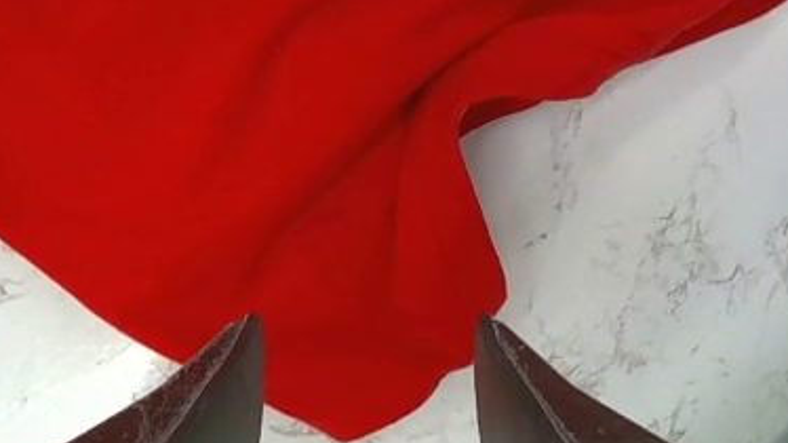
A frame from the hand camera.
Let me know the depth of the red cloth at (192, 39).
~25.0 centimeters
am I lined up on the red cloth at (192, 39) to within 3.1 centimeters
True or false?
false
